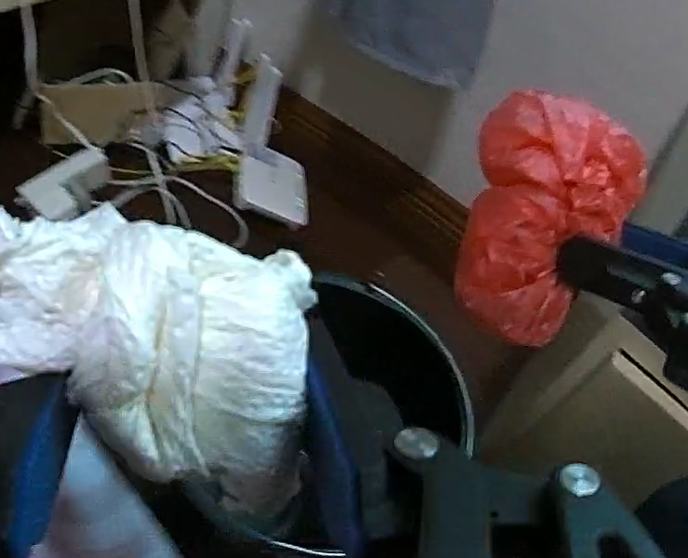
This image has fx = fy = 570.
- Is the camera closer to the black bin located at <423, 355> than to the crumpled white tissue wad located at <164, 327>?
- Nope.
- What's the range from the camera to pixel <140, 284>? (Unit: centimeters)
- 10 cm, roughly.
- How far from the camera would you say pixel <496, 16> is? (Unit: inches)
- Roughly 28 in from the viewpoint.
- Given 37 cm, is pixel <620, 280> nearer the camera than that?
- Yep.
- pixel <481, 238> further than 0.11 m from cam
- Yep.
